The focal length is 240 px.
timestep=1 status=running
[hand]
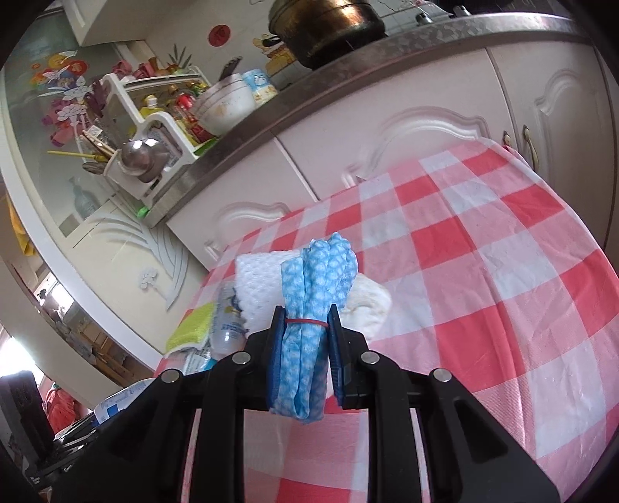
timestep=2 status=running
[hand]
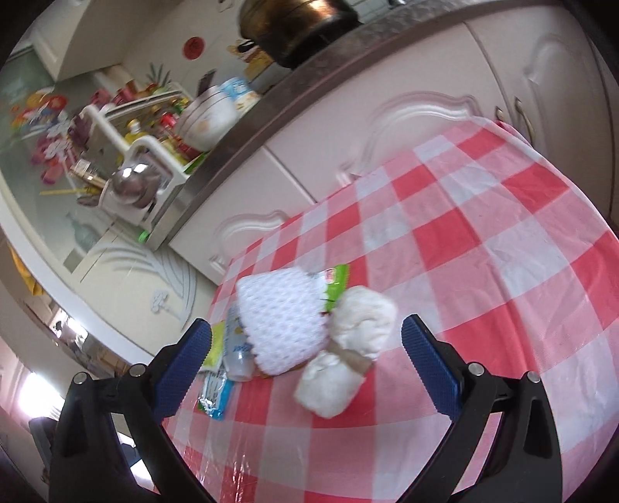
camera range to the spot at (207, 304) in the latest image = 27.3 inches
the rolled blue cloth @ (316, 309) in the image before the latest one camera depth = 4.1 inches
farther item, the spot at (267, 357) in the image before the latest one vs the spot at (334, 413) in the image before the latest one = The spot at (334, 413) in the image before the latest one
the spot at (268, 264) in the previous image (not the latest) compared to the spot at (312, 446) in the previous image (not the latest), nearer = The spot at (312, 446) in the previous image (not the latest)
